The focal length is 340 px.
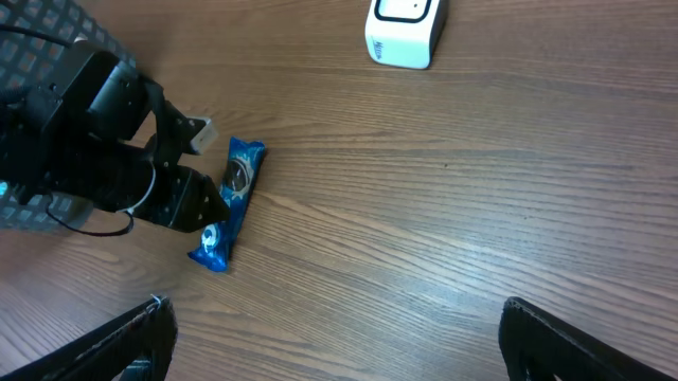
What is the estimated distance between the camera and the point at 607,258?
335mm

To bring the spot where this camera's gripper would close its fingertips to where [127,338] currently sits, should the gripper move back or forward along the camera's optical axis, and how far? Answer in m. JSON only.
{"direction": "back", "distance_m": 0.021}

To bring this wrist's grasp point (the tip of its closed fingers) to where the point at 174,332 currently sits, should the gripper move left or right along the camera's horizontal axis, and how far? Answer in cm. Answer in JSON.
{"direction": "left", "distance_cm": 4.5}

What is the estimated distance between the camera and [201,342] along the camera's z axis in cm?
46.1

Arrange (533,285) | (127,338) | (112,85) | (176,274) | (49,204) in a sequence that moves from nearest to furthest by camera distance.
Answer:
1. (127,338)
2. (112,85)
3. (533,285)
4. (176,274)
5. (49,204)

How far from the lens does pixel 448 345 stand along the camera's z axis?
14.14 inches

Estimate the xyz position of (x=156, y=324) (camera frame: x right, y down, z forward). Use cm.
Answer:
(-4.5, 3.4, 8.5)

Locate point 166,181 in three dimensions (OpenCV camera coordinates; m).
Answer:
(-0.180, -0.008, 0.364)

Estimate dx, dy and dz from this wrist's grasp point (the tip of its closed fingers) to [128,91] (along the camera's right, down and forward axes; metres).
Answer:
(-0.174, -0.117, 0.192)

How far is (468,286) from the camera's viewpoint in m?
0.370

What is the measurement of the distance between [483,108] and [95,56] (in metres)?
0.405

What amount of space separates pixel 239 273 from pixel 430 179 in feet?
0.934

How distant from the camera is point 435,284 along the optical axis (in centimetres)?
38.3

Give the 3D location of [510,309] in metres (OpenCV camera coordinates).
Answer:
(0.046, 0.032, 0.091)

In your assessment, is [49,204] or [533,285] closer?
[533,285]

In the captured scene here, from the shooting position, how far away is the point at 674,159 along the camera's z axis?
34.2cm

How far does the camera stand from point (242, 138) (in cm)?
55.0

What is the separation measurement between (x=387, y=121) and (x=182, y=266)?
36.7 centimetres

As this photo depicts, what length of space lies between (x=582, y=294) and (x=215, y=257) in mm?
418

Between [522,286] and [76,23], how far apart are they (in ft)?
2.338

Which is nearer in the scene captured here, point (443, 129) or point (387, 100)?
point (443, 129)

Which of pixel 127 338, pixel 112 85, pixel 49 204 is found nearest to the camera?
pixel 127 338

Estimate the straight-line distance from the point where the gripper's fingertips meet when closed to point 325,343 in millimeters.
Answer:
343

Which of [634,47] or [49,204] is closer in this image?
[634,47]

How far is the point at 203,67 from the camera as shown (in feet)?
2.096

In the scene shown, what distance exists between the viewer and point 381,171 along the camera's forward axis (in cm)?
44.7

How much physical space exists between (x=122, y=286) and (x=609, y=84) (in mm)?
721
